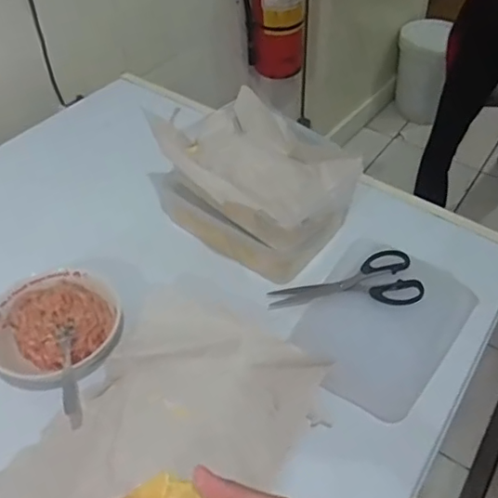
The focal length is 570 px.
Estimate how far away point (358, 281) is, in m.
0.753
